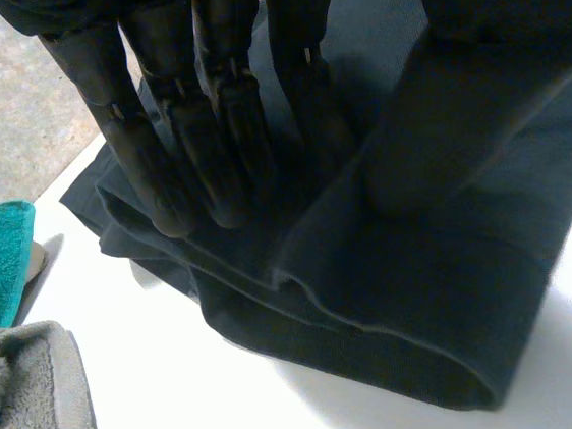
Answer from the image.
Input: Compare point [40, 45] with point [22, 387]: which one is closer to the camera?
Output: Point [22, 387].
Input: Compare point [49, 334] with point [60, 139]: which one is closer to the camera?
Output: Point [49, 334].
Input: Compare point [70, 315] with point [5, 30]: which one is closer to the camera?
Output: Point [70, 315].
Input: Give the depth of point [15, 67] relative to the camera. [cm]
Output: 54.1 cm.
